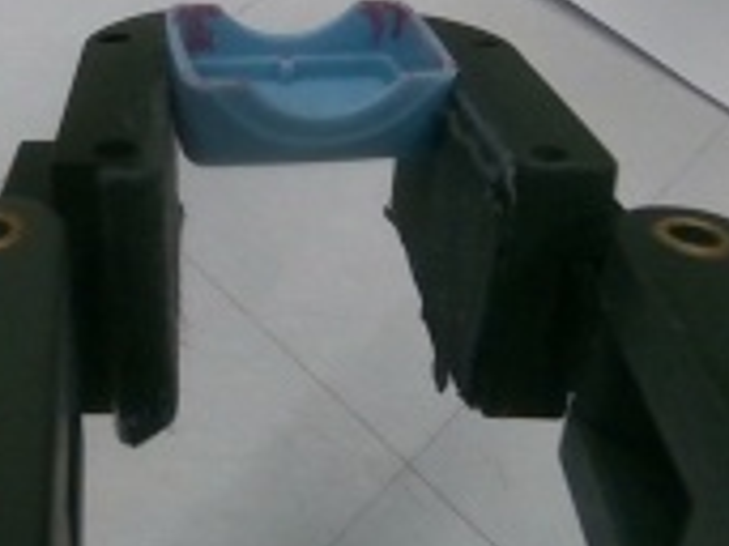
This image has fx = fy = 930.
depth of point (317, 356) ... 16.3 centimetres
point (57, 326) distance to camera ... 6.6 centimetres
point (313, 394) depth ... 16.0 centimetres
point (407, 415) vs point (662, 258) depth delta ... 8.0 centimetres
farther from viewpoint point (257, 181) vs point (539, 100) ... point (257, 181)
